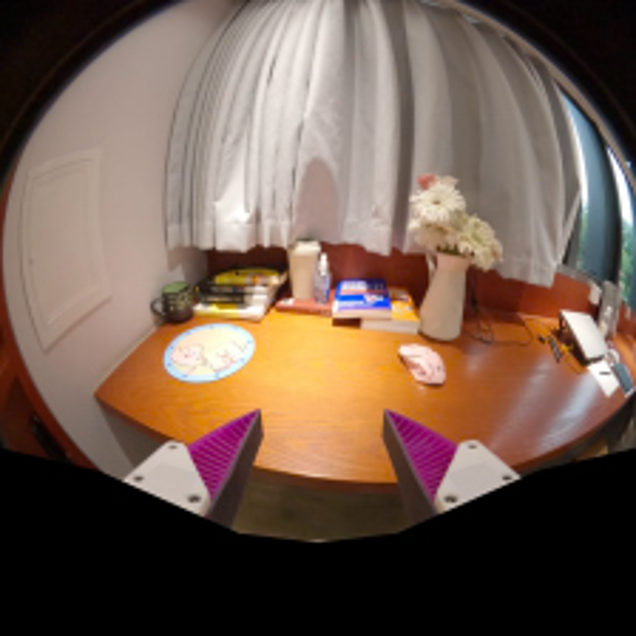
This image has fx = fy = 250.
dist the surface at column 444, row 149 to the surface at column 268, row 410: 0.714 metres
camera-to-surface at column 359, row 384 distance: 0.447 metres
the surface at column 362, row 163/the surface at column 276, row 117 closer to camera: the surface at column 276, row 117
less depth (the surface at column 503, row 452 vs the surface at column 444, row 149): the surface at column 503, row 452
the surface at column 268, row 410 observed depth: 0.389 metres
